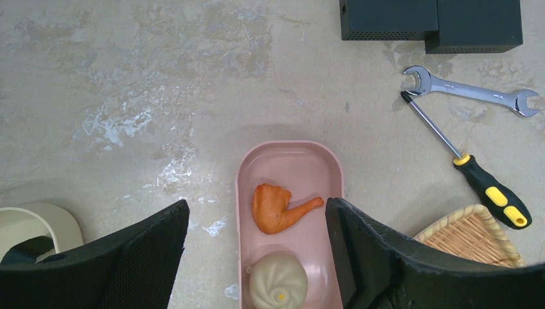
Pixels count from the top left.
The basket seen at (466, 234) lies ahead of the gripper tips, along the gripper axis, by 51 millimetres.
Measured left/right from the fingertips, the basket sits 210 millimetres right.
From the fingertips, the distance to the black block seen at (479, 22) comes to 324 millimetres.
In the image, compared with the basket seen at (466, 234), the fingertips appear higher.
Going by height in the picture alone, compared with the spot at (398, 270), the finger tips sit higher.
